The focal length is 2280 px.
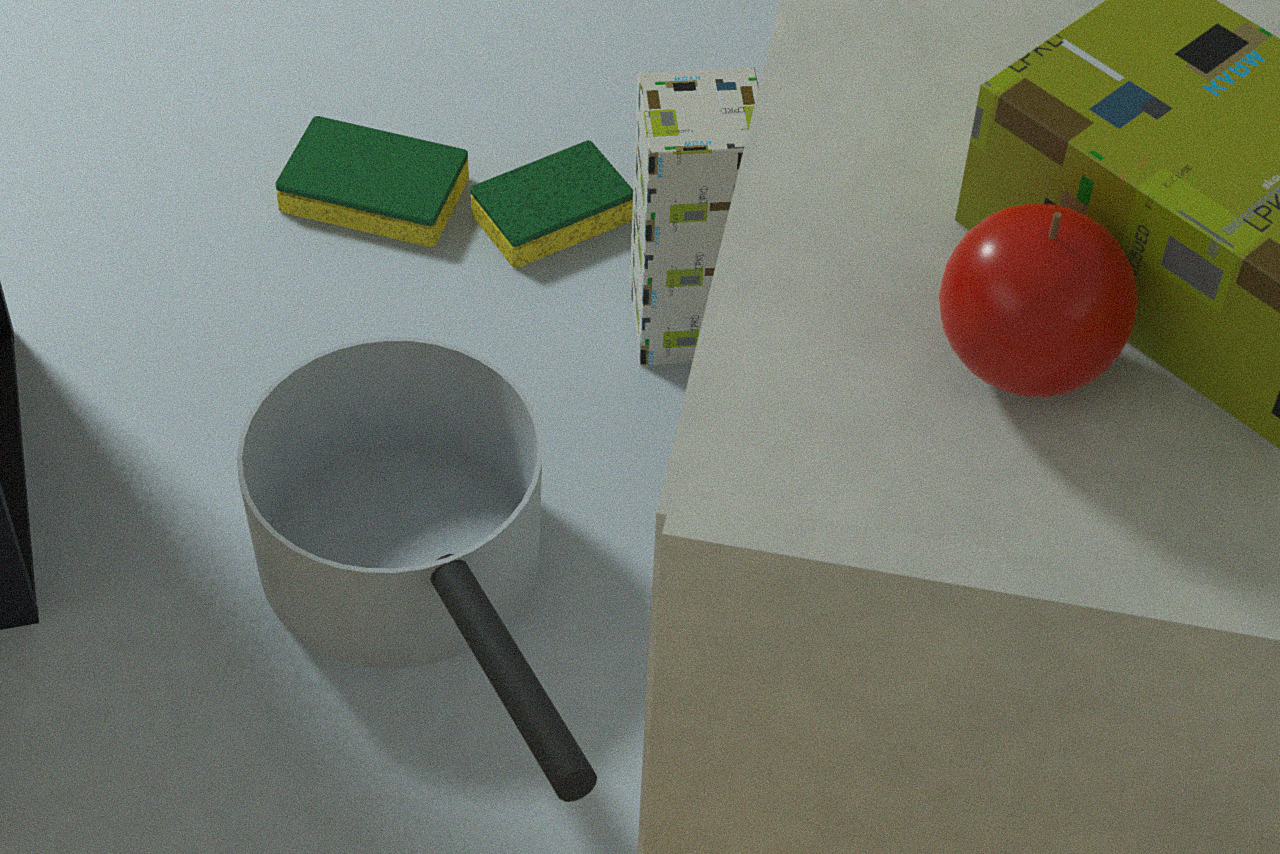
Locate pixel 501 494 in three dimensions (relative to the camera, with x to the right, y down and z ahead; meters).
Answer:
(-0.083, 0.041, 1.369)

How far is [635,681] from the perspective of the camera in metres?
1.291

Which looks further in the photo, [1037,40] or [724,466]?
[1037,40]

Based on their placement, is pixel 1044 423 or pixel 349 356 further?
pixel 349 356

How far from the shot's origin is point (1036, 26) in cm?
89.9

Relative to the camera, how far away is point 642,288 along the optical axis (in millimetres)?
1396

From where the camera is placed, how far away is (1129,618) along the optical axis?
0.719 meters

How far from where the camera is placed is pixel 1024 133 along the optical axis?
77.4 centimetres

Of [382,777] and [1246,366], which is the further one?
[382,777]

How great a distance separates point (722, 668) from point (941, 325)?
5.57 inches

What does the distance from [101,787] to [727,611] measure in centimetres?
59.2

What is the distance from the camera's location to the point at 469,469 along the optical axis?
54.37 inches

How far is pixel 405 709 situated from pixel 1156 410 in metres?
0.610

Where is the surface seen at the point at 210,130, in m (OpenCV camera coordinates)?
(-0.296, -0.204, 1.571)

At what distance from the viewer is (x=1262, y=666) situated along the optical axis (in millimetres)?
725

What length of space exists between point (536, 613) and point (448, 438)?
0.132 metres

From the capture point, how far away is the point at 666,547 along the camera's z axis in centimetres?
73.8

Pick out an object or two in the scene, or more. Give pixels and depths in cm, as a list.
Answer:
- box (683,199): 133.3 cm
- sponge (373,181): 150.6 cm
